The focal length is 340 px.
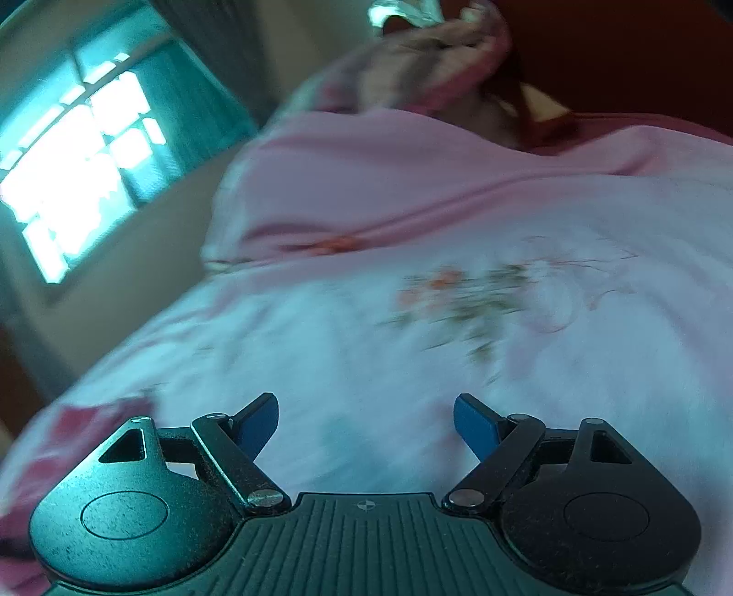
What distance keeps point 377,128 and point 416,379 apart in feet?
1.147

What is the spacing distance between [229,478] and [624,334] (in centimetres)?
17.8

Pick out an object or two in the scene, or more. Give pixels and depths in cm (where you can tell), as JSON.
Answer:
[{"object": "bright window", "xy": [78, 170]}, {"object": "flowered bedsheet", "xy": [458, 298], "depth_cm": 23.8}]

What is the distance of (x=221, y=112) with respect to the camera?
4.919 feet

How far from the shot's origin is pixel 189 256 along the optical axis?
1.552 metres

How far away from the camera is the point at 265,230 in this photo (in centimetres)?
46.1

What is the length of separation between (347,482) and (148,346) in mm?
682

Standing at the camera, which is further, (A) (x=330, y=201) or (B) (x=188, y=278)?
(B) (x=188, y=278)

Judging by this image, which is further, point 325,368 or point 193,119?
point 193,119

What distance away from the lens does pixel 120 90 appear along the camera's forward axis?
4.106 ft

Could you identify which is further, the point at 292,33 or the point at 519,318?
the point at 292,33

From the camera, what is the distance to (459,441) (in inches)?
5.59

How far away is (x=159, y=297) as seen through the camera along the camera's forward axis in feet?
5.090

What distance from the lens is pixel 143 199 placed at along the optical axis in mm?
1507

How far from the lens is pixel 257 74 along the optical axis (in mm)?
1309

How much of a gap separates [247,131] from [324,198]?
1.511 metres

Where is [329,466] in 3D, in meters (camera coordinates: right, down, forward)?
(-0.020, 0.077, 0.163)

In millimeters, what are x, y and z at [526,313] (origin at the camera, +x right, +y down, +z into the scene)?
(96, -1, 191)
